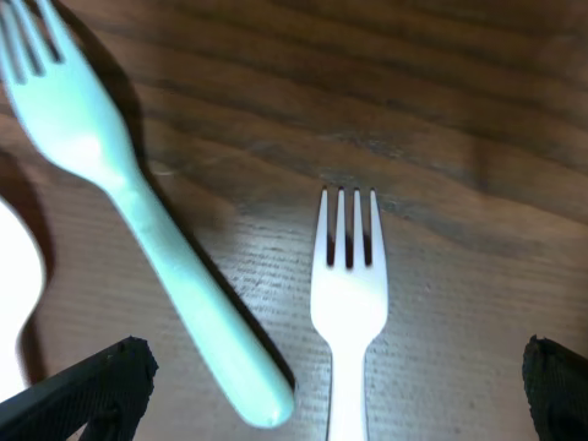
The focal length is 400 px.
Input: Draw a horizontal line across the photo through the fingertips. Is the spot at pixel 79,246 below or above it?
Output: above
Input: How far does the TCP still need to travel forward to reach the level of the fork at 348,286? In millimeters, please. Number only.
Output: 39
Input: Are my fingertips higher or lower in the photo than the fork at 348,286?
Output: lower
